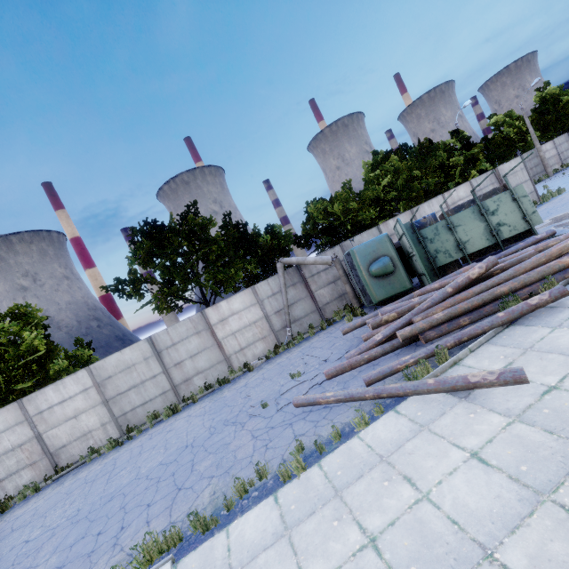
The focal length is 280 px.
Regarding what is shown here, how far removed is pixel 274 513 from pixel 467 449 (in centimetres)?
346

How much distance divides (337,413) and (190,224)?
13.9 m

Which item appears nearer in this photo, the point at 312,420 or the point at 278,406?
the point at 312,420

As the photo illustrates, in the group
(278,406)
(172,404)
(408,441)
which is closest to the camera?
(408,441)

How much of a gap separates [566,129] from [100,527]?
195ft

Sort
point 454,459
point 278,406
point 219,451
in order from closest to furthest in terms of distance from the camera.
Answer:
point 454,459
point 219,451
point 278,406

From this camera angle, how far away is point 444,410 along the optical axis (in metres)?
5.55

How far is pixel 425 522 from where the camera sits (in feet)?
12.4

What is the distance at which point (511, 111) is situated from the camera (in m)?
37.6

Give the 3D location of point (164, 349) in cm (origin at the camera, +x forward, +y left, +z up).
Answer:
(1442, 606, -331)

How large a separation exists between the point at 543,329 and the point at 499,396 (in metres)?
2.60

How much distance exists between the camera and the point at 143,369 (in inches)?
551

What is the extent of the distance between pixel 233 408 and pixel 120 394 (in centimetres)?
676

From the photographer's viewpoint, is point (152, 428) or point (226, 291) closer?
point (152, 428)

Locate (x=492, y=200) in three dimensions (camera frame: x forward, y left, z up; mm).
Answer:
(13320, -9720, 3934)

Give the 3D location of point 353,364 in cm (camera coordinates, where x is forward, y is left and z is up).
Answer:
(890, -216, -252)

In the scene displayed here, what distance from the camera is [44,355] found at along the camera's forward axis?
1466 cm

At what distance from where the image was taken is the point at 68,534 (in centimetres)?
754

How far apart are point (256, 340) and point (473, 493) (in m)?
12.4

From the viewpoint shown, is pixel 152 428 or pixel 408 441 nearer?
pixel 408 441

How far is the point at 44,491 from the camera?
11.4 m

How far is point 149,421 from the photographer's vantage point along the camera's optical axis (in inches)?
518

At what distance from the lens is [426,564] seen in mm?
3338
